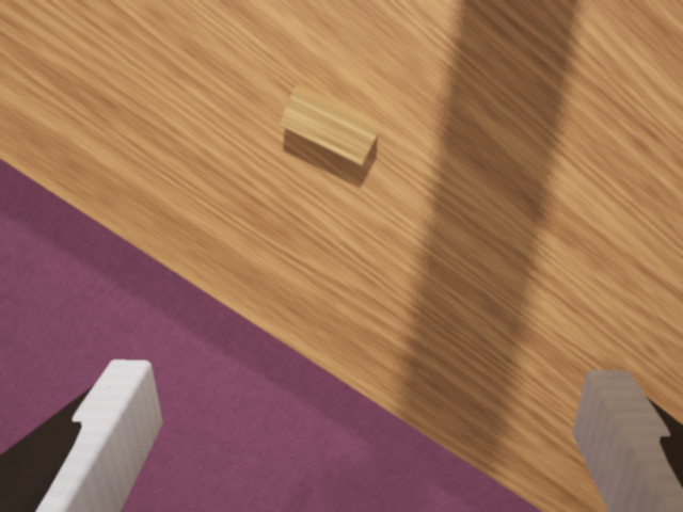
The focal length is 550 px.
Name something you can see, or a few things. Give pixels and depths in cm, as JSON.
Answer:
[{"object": "block", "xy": [329, 124], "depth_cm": 31.0}]

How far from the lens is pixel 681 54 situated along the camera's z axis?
30.9 centimetres

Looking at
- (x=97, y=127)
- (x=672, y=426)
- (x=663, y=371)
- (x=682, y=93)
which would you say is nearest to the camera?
(x=672, y=426)

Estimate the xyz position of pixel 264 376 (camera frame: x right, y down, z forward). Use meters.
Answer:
(-0.215, 0.334, 1.517)

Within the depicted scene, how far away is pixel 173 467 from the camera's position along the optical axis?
170.1cm

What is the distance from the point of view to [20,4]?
1.056 feet

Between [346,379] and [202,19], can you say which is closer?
[202,19]

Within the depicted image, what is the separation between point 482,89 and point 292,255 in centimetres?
16.4

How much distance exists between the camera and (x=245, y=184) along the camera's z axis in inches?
14.22

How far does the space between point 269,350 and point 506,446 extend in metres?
1.088

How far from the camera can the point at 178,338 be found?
4.860 ft

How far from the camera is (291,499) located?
5.662 feet

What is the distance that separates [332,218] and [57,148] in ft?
0.614

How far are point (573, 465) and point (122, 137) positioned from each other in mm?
427

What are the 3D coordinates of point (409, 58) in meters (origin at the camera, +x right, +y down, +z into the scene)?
(0.040, -0.116, 0.320)

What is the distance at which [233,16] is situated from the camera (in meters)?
0.317

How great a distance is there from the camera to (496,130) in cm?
33.4

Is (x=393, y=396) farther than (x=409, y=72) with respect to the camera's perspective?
Yes
